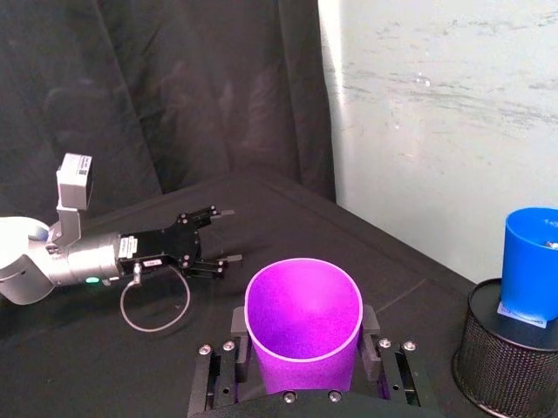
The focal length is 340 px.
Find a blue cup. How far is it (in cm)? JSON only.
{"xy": [529, 273], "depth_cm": 26.6}
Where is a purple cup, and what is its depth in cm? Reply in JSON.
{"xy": [302, 308], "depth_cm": 17.4}
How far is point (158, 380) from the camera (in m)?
0.395
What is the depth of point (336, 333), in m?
0.172
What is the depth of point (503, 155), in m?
0.634
